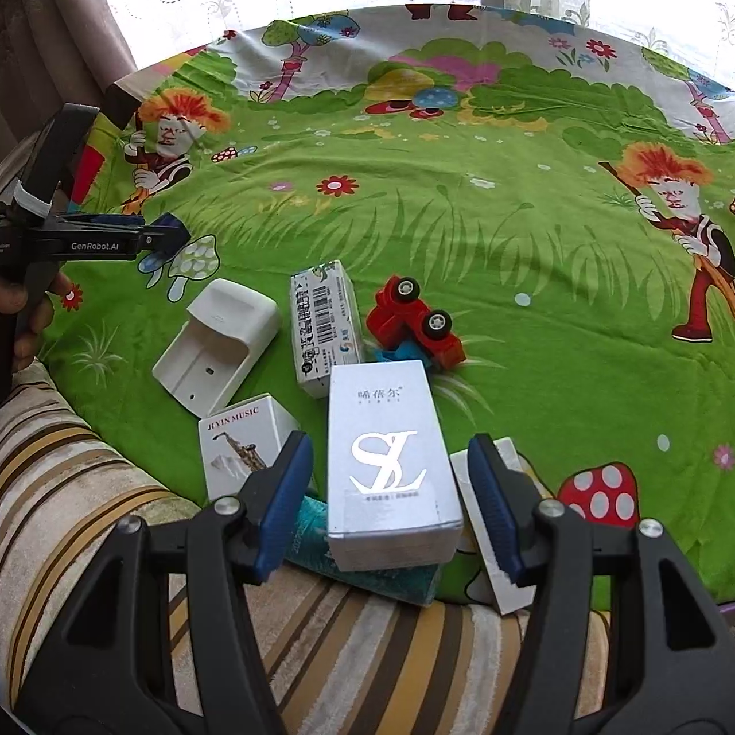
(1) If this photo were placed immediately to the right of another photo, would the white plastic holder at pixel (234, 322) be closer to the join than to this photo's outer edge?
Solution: yes
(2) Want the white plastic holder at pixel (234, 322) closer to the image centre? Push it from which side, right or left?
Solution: left
